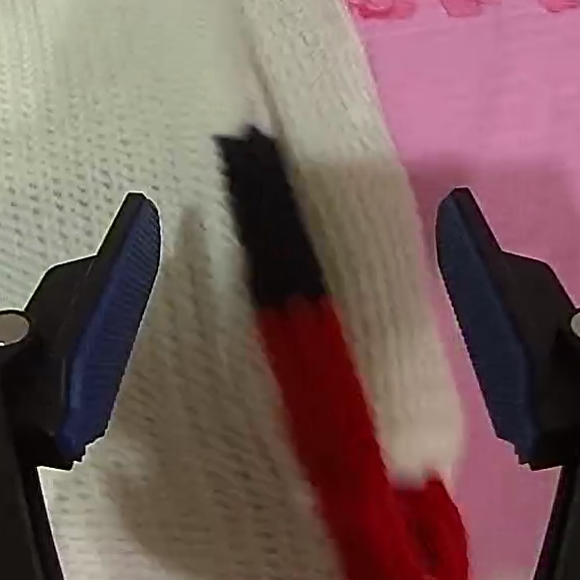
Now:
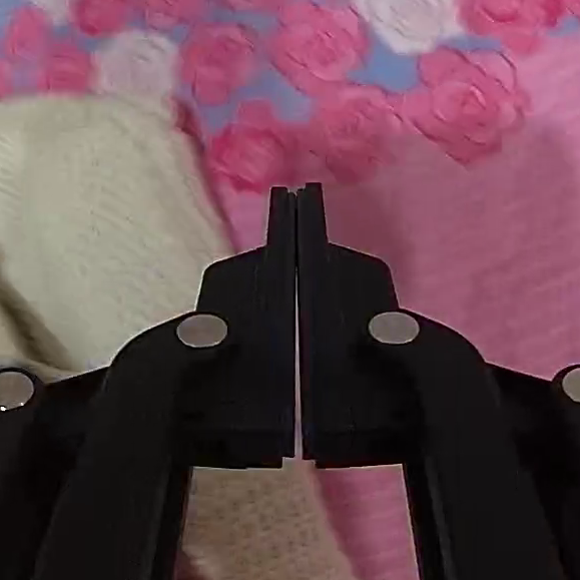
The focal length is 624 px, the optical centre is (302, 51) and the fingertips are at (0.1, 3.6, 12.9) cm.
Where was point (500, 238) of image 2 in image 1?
[578, 72]
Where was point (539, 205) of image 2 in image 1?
out of view
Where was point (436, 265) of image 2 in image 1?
[525, 86]
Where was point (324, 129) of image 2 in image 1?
out of view
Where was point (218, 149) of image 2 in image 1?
out of view
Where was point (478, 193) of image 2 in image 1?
[562, 36]
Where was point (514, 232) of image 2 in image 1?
out of view
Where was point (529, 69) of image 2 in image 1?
out of view
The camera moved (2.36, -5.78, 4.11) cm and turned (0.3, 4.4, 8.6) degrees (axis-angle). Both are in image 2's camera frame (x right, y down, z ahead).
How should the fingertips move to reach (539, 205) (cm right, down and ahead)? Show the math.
Match in image 1: out of view, so can't triangulate
Depth by eye ≈ 16.6 cm
Right of the camera ≈ 6.8 cm
Down from the camera ≈ 4.4 cm
From the fingertips = (right, down, depth) - fingertips = (6.8, 4.4, 16.6) - (0.1, 3.6, 12.9) = (6.7, 0.8, 3.7) cm
Would the fingertips close on that exact spot? no
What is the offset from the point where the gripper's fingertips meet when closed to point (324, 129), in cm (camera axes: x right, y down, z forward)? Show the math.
Match in image 1: out of view, so can't triangulate
Depth by eye ≈ 19.6 cm
Right of the camera = (x - centre x) × depth / focal length = (324 - 302) × 19.6 / 624 = 0.7 cm
Down from the camera = (y - centre y) × depth / focal length = (129 - 51) × 19.6 / 624 = 2.5 cm
From the fingertips = (right, down, depth) - fingertips = (0.7, 2.5, 19.6) - (0.1, 3.6, 12.9) = (0.6, -1.1, 6.7) cm
Would the fingertips close on that exact spot? no
